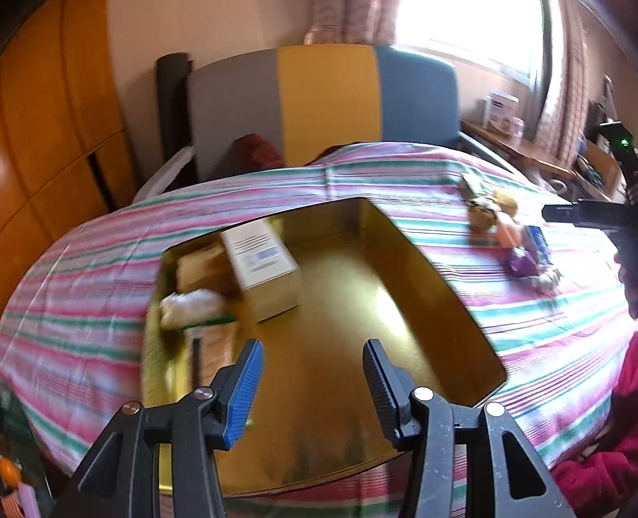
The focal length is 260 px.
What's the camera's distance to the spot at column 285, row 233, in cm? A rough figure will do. 33 cm or so.
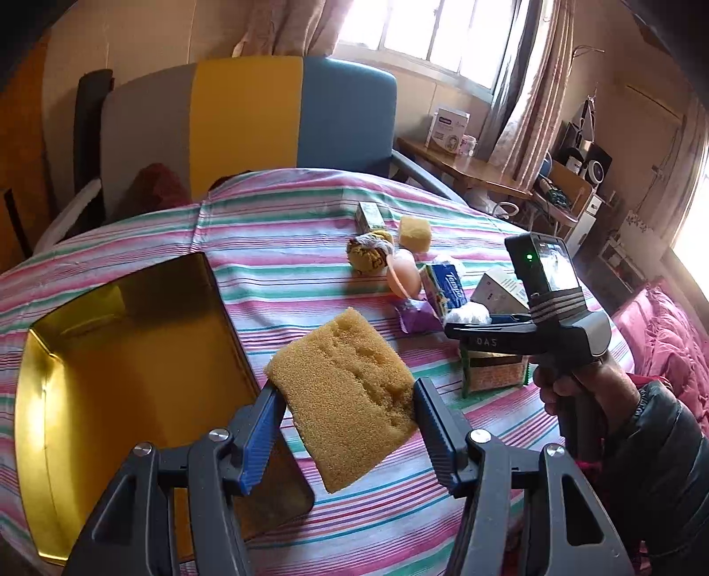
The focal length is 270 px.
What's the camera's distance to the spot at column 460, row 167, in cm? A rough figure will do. 96 cm or so.
